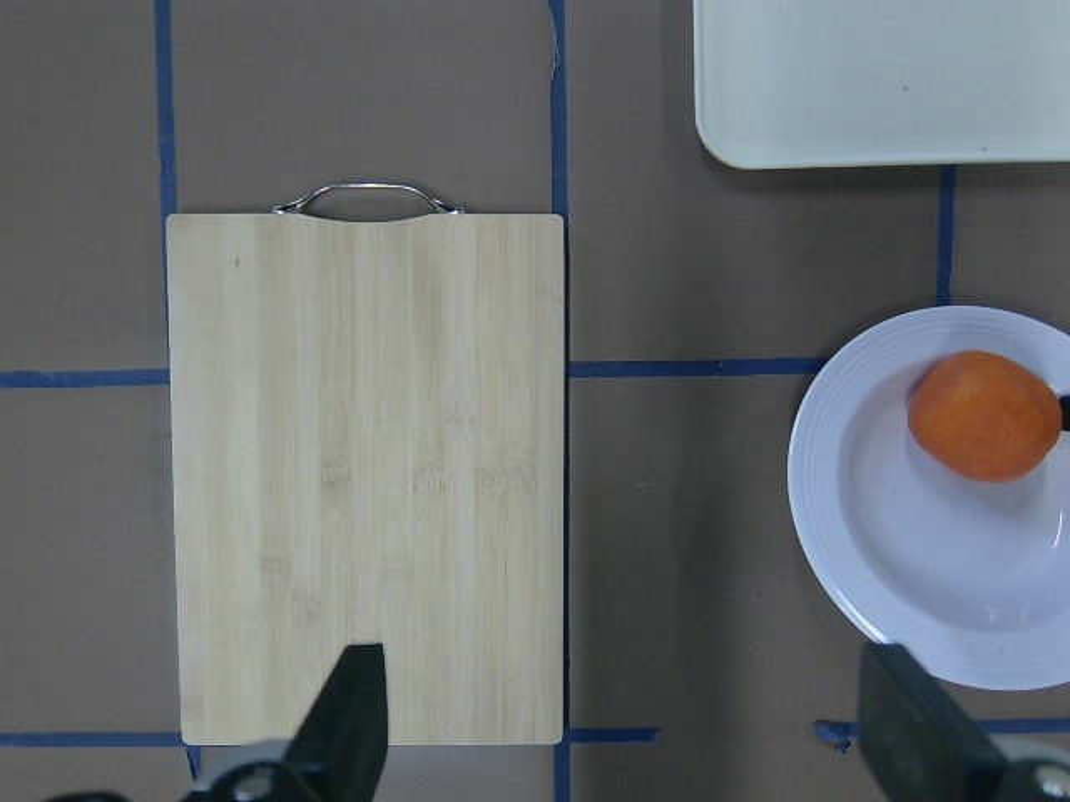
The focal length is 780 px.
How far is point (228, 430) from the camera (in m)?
0.482
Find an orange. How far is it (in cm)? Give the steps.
Pixel: (987, 416)
Opposite edges: (950, 469), (1019, 366)
Size in pixels = sqrt((1019 - 950)^2 + (469 - 366)^2) = 124 px
Actual size: about 7.3 cm
Distance from the camera = focal length * actual size / size in pixels = 780 * 7.3 / 124 = 45.9 cm
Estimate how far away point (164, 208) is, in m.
0.485
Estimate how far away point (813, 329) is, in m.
0.493
